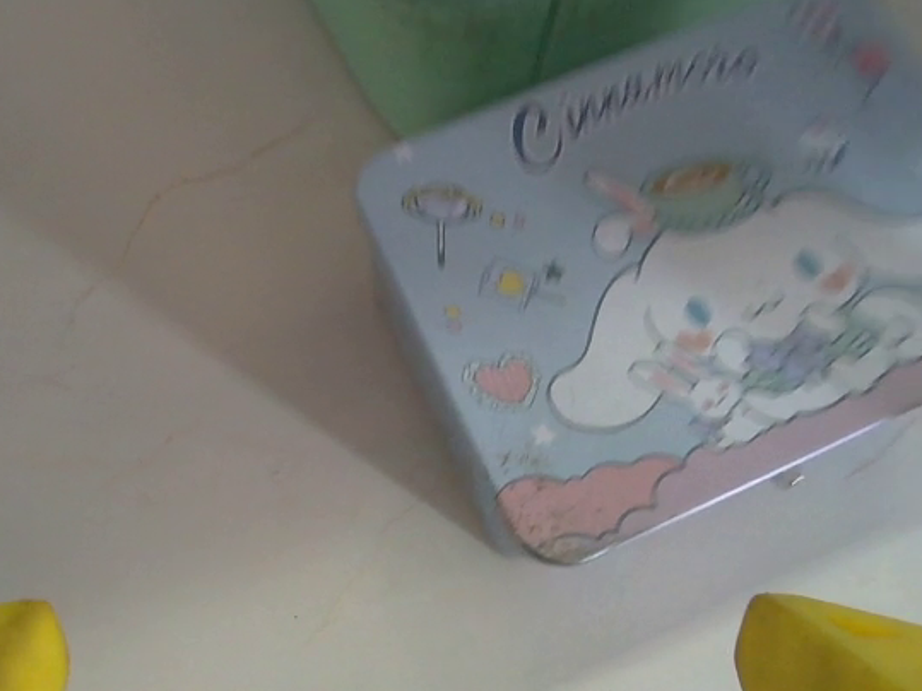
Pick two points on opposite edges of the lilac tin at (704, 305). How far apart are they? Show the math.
Actual span ≈ 13.0 cm
Opposite edges: (611, 61), (771, 477)
Apparent span = √((771 − 611)² + (477 − 61)²) = 446 px
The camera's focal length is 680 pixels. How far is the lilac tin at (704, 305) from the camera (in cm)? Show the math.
Depth = focal length × actual span / apparent span = 680 × 13.0 / 446 = 19.8 cm
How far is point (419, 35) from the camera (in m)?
0.222
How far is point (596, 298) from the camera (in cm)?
18.3
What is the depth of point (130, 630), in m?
0.235
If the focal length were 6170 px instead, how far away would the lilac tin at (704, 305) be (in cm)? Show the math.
Depth = focal length × actual span / apparent span = 6170 × 13.0 / 446 = 179.8 cm
